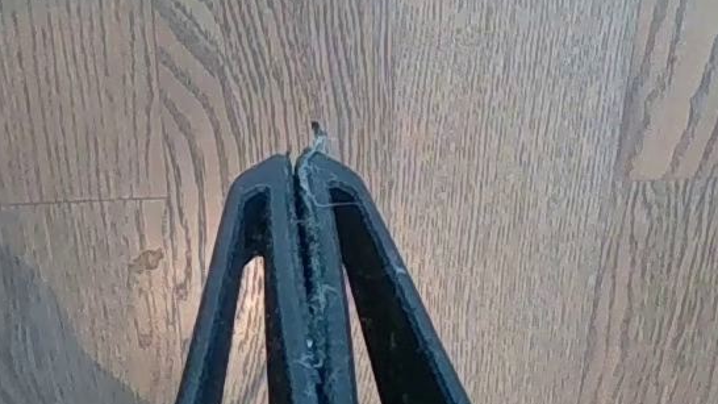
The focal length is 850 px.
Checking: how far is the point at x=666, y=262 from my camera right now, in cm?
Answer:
52.1 cm
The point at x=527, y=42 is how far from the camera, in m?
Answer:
0.462 m
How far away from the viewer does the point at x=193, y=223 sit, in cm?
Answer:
48.0 cm
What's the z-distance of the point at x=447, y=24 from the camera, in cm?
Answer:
45.3 cm
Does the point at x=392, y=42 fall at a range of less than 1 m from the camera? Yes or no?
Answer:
yes
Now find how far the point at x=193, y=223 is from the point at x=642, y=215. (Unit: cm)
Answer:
25.5 cm
